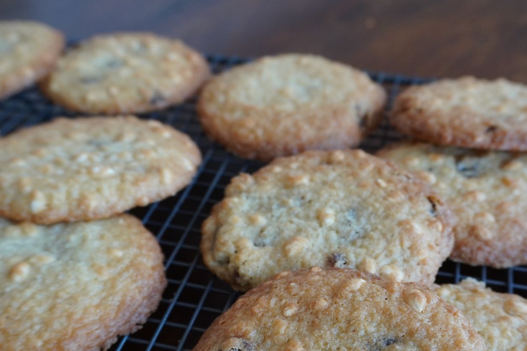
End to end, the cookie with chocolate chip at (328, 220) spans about 8 centimetres.
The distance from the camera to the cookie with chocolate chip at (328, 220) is 22 centimetres.
